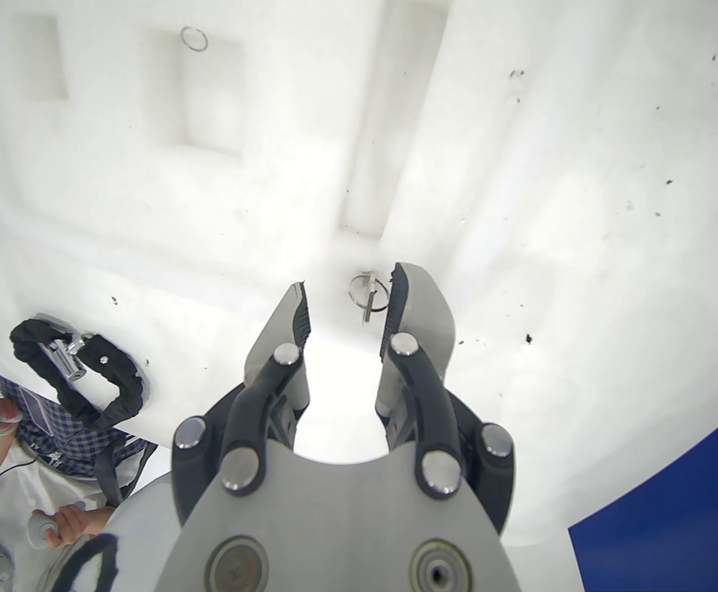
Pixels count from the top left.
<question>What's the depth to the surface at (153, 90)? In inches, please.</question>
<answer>4.6 inches</answer>
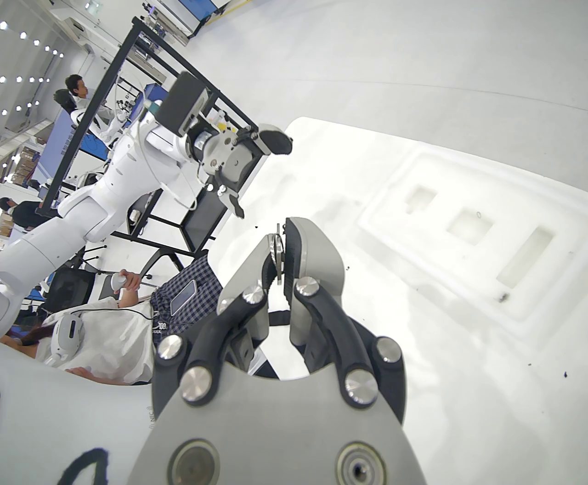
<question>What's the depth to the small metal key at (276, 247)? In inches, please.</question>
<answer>4.4 inches</answer>
